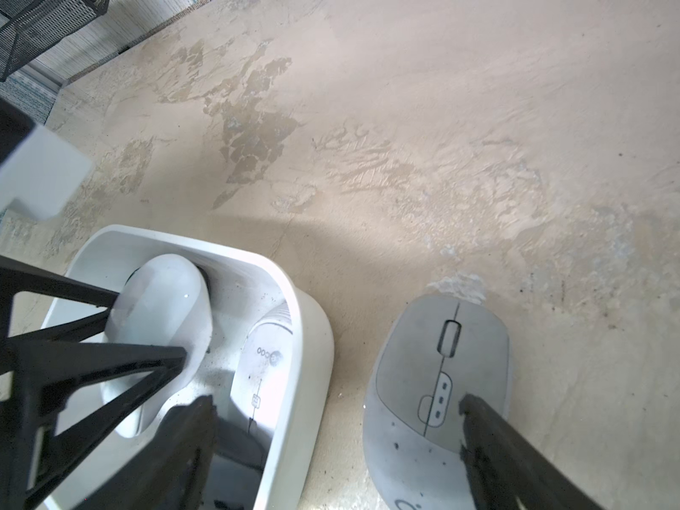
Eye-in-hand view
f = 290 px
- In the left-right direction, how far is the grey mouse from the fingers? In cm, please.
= 5.0 right
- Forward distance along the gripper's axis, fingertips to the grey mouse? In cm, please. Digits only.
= 4.1
